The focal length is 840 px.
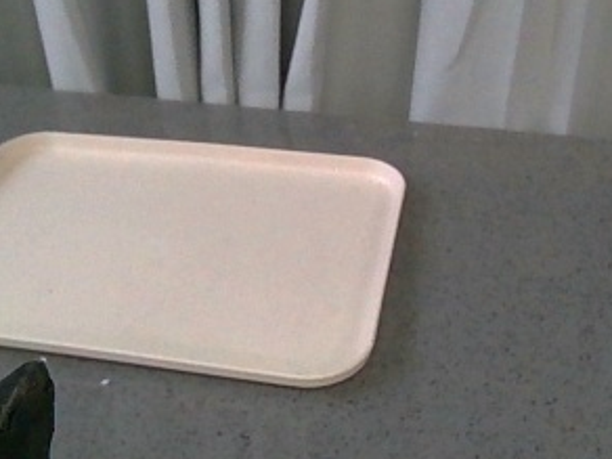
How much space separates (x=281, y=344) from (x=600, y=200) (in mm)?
262

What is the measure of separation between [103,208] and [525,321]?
0.290 m

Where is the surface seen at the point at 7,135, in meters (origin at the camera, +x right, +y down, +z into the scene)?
(-0.238, -0.075, 0.670)

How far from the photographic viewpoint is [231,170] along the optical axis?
616mm

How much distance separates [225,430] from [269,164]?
10.03 inches

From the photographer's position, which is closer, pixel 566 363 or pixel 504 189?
pixel 566 363

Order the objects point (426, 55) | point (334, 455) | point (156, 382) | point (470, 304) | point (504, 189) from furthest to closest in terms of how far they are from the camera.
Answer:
point (426, 55), point (504, 189), point (470, 304), point (156, 382), point (334, 455)

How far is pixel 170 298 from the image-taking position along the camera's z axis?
1.615ft

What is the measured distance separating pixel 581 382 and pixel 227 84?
1.275ft

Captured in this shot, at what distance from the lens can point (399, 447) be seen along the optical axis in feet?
1.299

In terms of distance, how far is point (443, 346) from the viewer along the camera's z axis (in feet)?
1.484

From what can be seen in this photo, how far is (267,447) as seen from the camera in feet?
1.305

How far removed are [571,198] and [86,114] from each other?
393 mm

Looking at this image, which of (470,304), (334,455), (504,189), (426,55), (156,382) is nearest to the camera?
(334,455)

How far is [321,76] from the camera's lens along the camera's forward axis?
66.9 centimetres

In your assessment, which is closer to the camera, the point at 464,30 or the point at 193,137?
the point at 464,30

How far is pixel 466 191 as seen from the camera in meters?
0.585

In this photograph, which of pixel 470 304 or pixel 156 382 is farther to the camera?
pixel 470 304

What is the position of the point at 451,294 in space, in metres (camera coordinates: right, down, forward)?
(0.086, 0.038, 0.490)

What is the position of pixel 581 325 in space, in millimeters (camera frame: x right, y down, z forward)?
(155, 54, 465)

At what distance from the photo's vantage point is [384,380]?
432mm

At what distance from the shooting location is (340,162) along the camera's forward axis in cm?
60.2

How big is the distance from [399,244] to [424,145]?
134 mm
